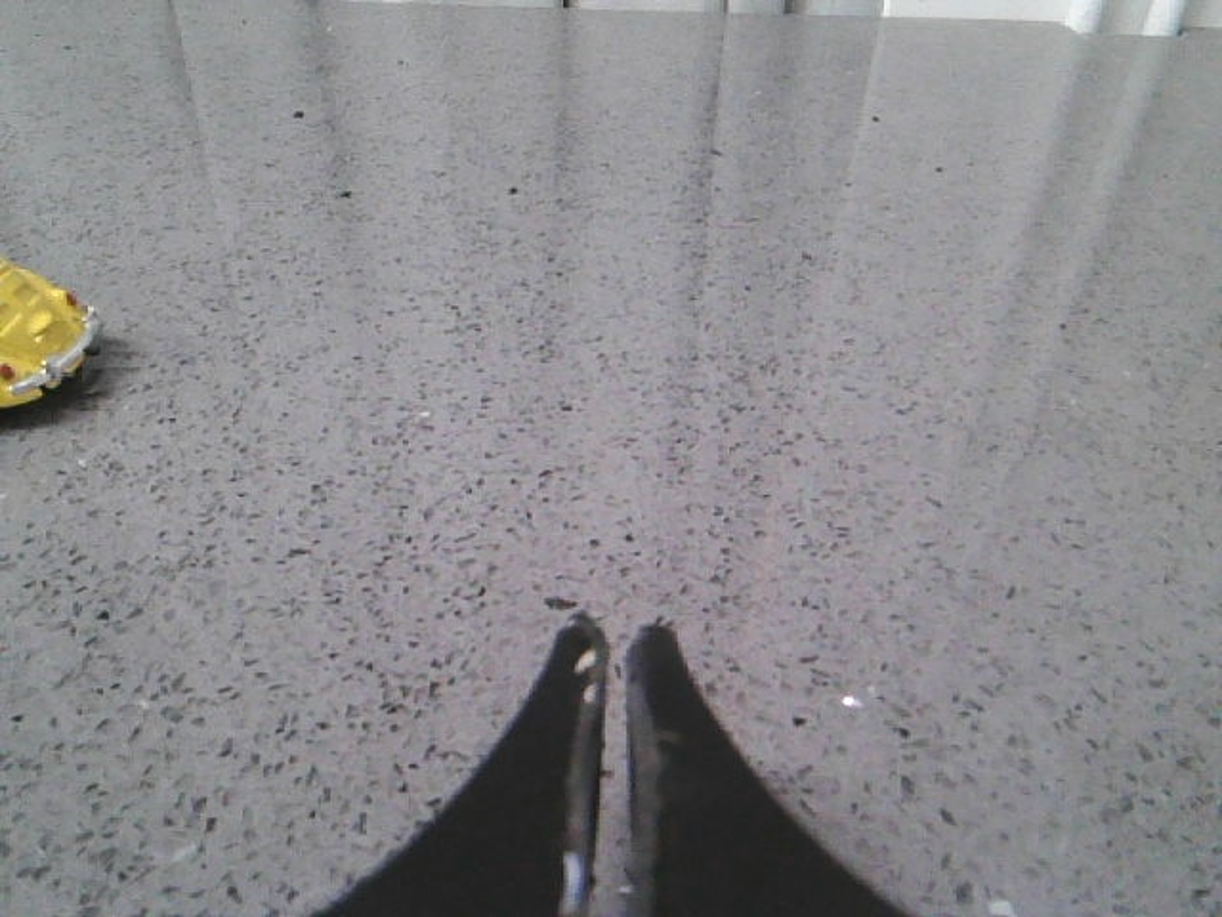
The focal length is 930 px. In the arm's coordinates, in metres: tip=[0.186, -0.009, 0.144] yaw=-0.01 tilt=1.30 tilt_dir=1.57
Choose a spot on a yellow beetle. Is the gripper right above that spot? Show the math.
Yellow beetle: pixel (48, 333)
Spot straight below the gripper: (630, 877)
Offset right in the picture: about -0.135 m
Offset up in the picture: about 0.124 m
Picture right, in the arm's axes = (cos(yaw), sin(yaw)) = (cos(-0.01), sin(-0.01)) = (1.000, -0.010)
Picture up, in the arm's axes = (-sin(yaw), cos(yaw)) = (0.010, 1.000)
Move = offset right * picture right + offset up * picture up = -0.135 * (1.000, -0.010) + 0.124 * (0.010, 1.000) = (-0.134, 0.125) m
Goal = tip + move = (0.186, -0.009) + (-0.134, 0.125) = (0.052, 0.116) m
Length of the move = sqrt((-0.134)^2 + 0.125^2) = 0.183 m
Lined up (within 0.02 m)? 0.183 >= 0.02, so no
